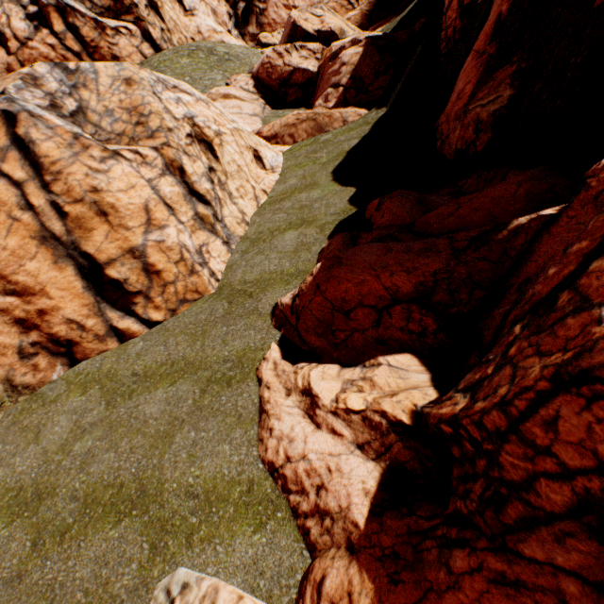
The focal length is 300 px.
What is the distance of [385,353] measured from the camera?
639cm

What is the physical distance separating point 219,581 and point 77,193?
10.4m

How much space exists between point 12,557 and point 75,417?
2.92 meters

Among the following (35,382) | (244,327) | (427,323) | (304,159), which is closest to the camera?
(427,323)

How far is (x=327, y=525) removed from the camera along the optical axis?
4.69m

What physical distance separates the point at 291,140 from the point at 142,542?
20.2 m

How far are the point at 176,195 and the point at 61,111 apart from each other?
4.34 m

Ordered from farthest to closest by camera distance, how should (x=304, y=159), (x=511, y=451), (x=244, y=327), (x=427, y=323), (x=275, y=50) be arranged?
1. (x=275, y=50)
2. (x=304, y=159)
3. (x=244, y=327)
4. (x=427, y=323)
5. (x=511, y=451)

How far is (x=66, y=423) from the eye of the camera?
26.7ft

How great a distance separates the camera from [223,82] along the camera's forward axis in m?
33.2

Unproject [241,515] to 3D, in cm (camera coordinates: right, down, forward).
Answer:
(-108, 378, 534)

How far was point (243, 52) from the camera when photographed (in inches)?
1725

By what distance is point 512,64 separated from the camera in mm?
8102

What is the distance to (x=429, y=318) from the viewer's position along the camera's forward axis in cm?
623

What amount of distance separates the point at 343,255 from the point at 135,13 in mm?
53874

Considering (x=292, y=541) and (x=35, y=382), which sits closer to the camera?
(x=292, y=541)

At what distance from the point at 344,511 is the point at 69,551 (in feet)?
18.2

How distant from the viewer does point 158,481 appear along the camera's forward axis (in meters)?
6.21

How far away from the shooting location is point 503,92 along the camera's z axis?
8273 millimetres

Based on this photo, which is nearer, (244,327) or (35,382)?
(244,327)

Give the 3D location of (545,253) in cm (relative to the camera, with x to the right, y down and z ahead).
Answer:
(366, -73, 455)

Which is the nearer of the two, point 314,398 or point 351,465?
point 351,465

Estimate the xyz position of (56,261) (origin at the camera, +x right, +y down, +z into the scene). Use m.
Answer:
(-7.42, -1.21, 9.12)
